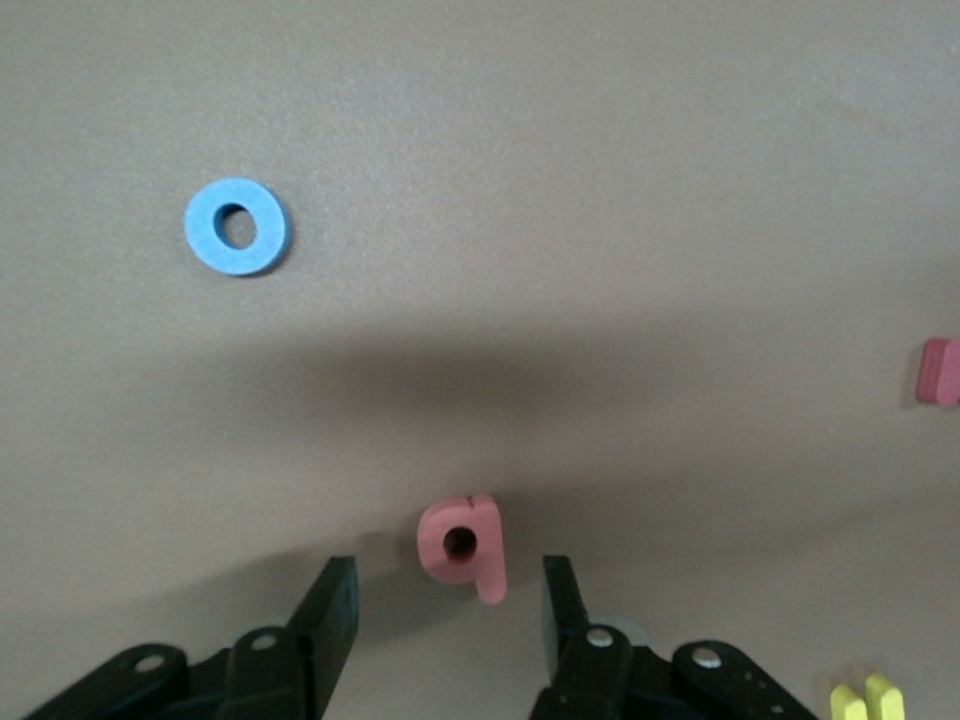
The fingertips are 1.7 cm off the table.
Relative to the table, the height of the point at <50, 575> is 0.0 cm.
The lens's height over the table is 17.0 cm.
